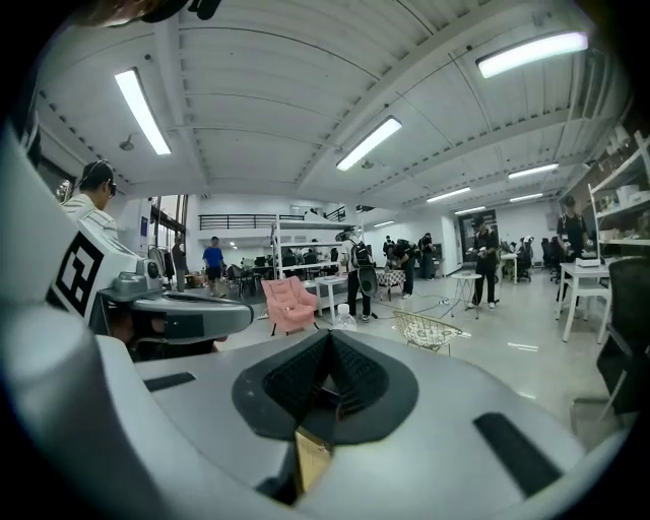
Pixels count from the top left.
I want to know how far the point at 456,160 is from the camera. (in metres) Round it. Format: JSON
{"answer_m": 2.3}
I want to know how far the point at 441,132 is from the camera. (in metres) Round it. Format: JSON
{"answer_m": 1.7}
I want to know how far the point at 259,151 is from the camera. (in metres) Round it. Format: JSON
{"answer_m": 2.1}
